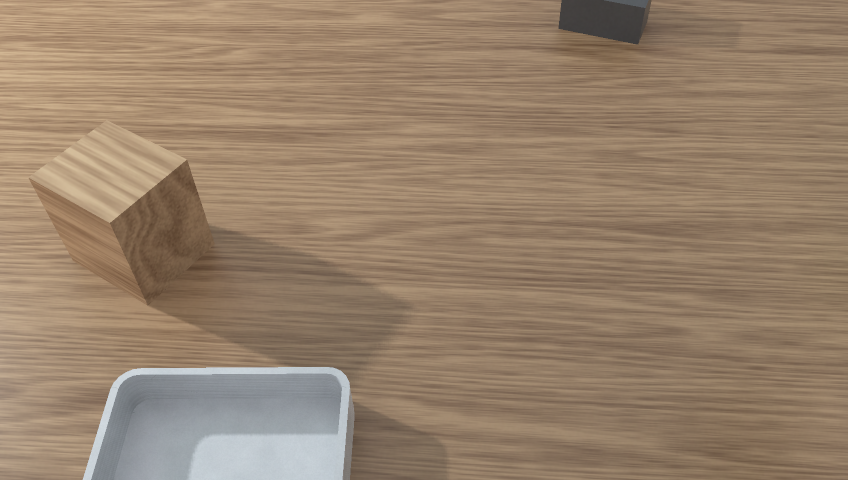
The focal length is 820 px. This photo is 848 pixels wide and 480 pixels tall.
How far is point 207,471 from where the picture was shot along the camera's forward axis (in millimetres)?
430

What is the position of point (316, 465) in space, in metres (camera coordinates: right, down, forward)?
(-0.057, 0.119, 0.431)

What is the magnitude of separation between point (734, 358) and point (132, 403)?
34.3cm

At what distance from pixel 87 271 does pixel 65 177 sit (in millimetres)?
77

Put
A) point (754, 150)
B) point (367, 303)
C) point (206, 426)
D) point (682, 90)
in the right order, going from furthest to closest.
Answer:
point (682, 90) > point (754, 150) > point (367, 303) > point (206, 426)

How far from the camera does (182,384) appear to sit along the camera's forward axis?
44.9cm

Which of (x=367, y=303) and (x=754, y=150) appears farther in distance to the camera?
(x=754, y=150)

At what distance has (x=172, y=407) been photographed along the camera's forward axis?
457 millimetres

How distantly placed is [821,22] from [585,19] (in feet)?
0.665

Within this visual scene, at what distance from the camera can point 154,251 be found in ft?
1.620

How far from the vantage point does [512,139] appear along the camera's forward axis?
603 millimetres

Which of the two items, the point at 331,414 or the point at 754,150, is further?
the point at 754,150

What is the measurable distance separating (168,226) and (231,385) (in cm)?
11.1

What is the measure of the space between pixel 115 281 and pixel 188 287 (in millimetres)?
45

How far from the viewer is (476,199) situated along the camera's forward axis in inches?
22.16

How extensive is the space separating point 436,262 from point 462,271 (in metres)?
0.018

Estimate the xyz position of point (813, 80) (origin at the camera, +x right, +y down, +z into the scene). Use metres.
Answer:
(0.305, -0.125, 0.640)

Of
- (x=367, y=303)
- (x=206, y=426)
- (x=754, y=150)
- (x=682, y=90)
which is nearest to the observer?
(x=206, y=426)

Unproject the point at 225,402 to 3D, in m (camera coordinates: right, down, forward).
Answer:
(-0.111, 0.091, 0.458)

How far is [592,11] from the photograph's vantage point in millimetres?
672

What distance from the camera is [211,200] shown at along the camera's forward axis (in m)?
0.569

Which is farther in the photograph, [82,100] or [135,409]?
[82,100]

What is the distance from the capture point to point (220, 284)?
0.519m
